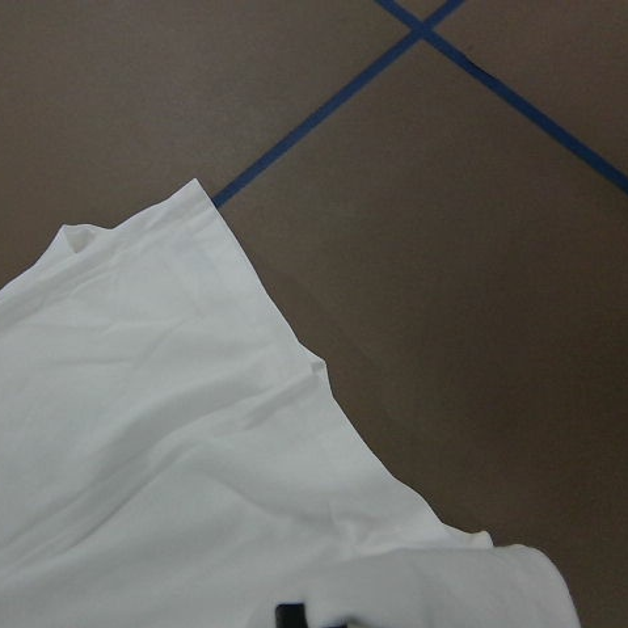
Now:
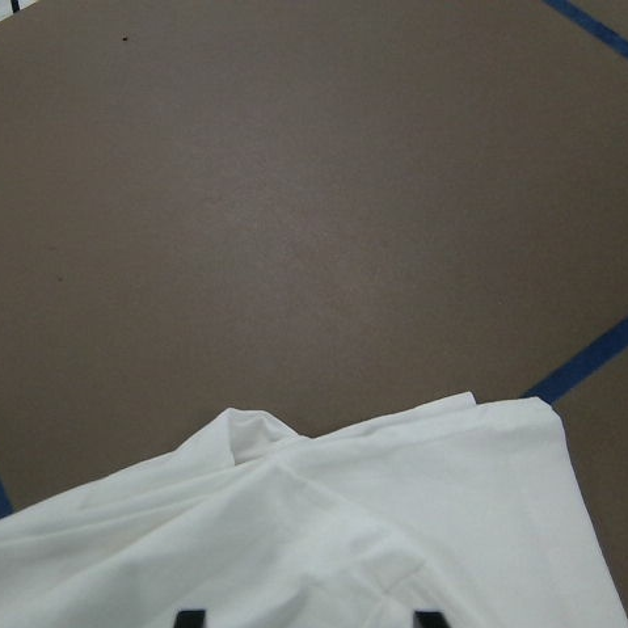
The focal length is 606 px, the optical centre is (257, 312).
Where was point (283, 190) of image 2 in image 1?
[109, 83]
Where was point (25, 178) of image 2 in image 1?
out of view
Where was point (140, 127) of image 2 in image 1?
[18, 50]
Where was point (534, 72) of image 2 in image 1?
out of view
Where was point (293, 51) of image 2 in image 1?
out of view
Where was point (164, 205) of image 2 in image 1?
[35, 100]
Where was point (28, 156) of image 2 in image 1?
out of view
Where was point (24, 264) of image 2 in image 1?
out of view
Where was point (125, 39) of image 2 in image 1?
out of view
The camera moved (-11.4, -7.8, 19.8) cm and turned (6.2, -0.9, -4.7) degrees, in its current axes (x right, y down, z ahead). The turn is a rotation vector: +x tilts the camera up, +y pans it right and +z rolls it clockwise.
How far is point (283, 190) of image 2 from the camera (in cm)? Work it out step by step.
Same point in image 1: (109, 83)
Lens distortion: small
With the camera's turn undone = (109, 83) rotated by (-6.2, 0.9, 4.7) degrees = (140, 145)
Parallax in x = 140 − 283 = -143 px
Pixels from centre = 140 − 257 = -117 px
Depth = (focal length × move right − pixels from centre × move ahead) ÷ parallax = (606 × (-11.4) − (-117) × 19.8) ÷ (-143) = (-6908.4 − (-2316.6)) ÷ (-143) = -4591.8 ÷ (-143) = 32.1 cm
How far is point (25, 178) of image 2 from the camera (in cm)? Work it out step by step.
Same point in image 1: out of view, so can't triangulate
Depth by eye ≈ 35.1 cm
